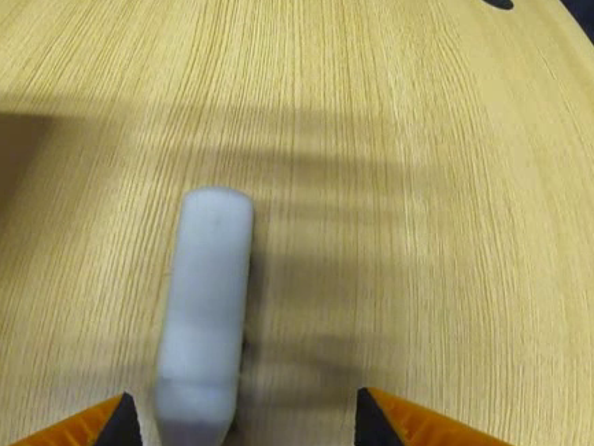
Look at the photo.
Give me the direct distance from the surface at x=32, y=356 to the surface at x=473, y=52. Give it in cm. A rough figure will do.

43 centimetres

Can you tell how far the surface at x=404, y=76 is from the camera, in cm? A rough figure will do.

32 centimetres

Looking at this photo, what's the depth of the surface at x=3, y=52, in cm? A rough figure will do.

28 centimetres

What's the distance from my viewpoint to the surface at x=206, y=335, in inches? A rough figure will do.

7 inches

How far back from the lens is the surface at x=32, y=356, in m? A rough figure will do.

0.19 metres

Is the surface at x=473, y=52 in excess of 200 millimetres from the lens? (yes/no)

yes

